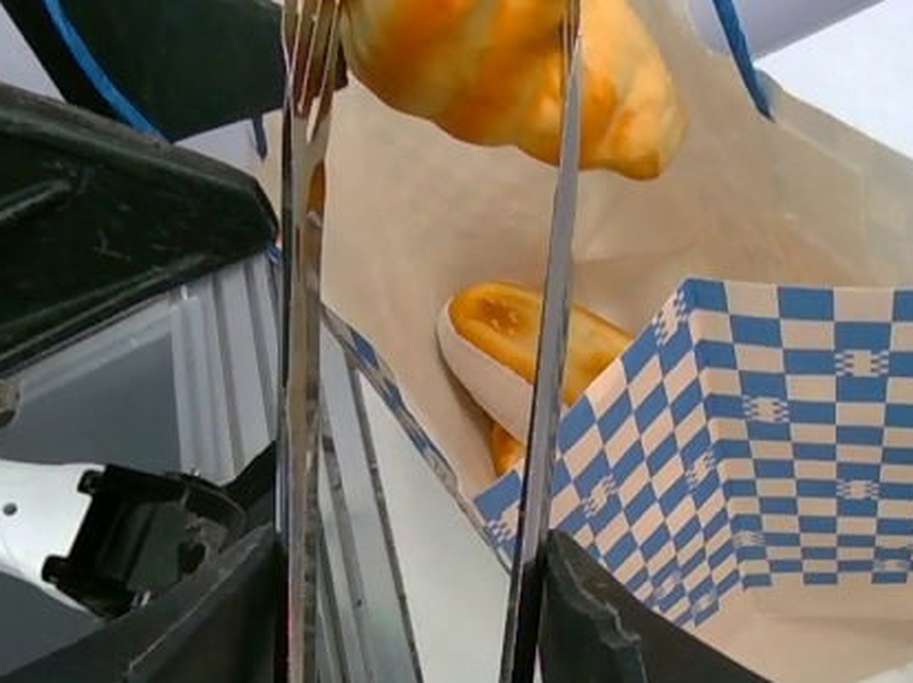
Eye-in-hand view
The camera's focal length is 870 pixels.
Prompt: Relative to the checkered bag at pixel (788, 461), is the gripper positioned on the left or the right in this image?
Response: left

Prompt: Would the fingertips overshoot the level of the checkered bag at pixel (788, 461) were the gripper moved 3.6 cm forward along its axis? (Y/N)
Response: N.

